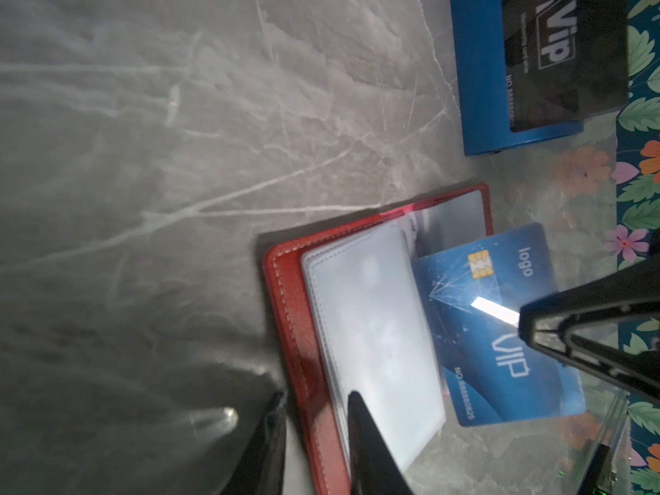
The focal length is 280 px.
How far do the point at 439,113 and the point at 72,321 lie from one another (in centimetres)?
17.5

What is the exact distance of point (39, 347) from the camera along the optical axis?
60 millimetres

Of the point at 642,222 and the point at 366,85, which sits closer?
the point at 366,85

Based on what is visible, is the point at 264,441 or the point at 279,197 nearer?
the point at 264,441

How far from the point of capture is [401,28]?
5.29 inches

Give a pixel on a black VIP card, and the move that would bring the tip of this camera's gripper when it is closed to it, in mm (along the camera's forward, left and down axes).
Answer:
(558, 56), offset (58, -126, -147)

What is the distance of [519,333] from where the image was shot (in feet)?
0.39

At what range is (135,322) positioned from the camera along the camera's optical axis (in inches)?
2.78

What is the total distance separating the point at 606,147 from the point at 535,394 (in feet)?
1.65

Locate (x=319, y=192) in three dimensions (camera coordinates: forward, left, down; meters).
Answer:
(0.105, 0.004, -0.020)

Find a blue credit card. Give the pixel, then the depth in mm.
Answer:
(470, 355), 129 mm

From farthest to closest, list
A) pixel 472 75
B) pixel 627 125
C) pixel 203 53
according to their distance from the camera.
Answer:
pixel 627 125 > pixel 472 75 > pixel 203 53

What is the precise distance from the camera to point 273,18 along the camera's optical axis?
9.3 cm

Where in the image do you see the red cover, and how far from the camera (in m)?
[284, 300], 0.094 m

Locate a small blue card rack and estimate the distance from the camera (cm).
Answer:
(482, 85), 16.1 cm

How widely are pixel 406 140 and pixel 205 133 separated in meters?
0.10

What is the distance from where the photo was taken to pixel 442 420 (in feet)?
0.49

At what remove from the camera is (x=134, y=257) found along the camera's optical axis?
0.07 m

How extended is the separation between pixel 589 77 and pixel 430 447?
204 millimetres

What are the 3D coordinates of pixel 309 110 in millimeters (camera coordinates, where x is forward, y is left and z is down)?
(102, 8, -48)

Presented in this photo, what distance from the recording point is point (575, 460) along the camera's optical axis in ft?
1.11
